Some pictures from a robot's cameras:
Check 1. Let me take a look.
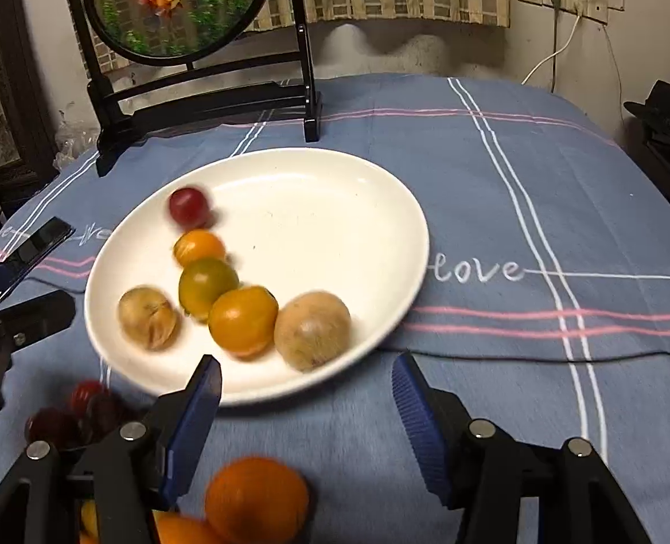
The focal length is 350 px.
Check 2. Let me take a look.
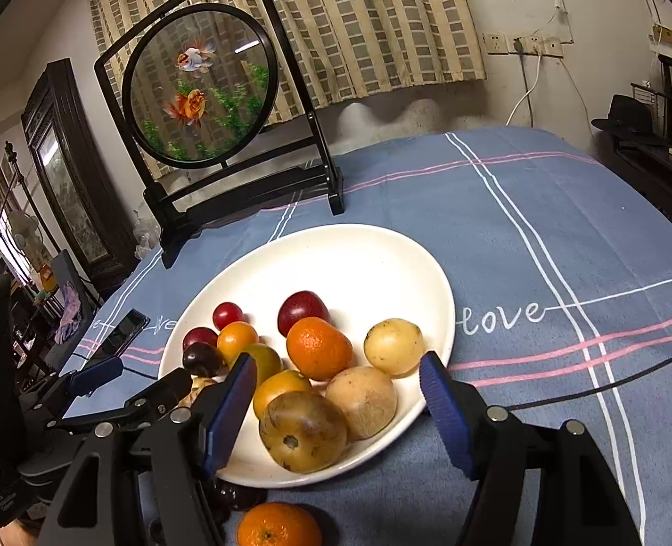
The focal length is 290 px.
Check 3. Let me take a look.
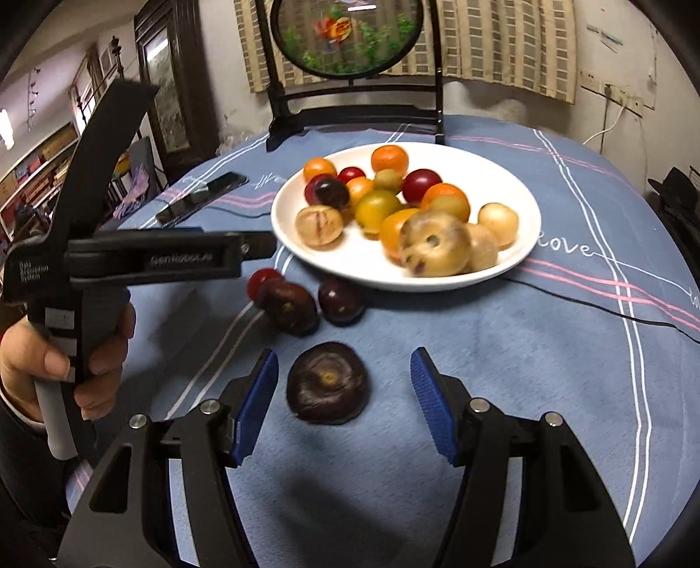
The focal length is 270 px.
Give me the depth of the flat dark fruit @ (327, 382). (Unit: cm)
about 13.1cm
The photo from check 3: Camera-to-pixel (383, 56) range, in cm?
about 35.8cm
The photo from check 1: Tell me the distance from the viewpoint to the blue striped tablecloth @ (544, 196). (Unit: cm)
about 28.0cm
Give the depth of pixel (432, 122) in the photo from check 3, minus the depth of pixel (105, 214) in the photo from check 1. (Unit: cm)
6.9cm
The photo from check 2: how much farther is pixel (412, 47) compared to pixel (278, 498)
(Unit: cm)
about 50.5cm
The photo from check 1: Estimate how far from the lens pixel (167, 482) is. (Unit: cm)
about 6.0cm
